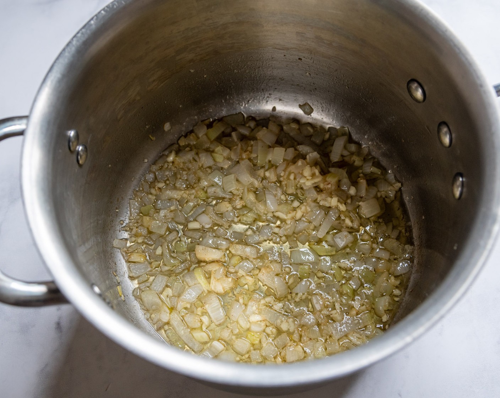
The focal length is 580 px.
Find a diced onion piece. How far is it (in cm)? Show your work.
Position in the image: (348, 325)
Endpoints: (330, 332), (368, 317)
Size in pixels = √((368 - 330)² + (332 - 317)²) = 41 px
Physical size ≈ 2.6 cm
Depth = focal length × physical size / size in pixels = 580 × 2.6 / 41 = 36.8 cm
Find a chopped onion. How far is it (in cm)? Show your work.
Position in the image: (267, 242)
Endpoints: (115, 240), (411, 248)
Size in pixels = √((411 - 115)² + (248 - 240)²) = 296 px
Physical size ≈ 20.2 cm
Depth = focal length × physical size / size in pixels = 580 × 20.2 / 296 = 39.6 cm
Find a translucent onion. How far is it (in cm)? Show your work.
Position in the image: (214, 308)
Endpoints: (206, 293), (221, 323)
Size in pixels = √((221 - 206)² + (323 - 293)²) = 34 px
Physical size ≈ 2.1 cm
Depth = focal length × physical size / size in pixels = 580 × 2.1 / 34 = 35.8 cm
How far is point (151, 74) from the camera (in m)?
0.38
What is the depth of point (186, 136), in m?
0.44
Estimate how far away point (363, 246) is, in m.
0.40
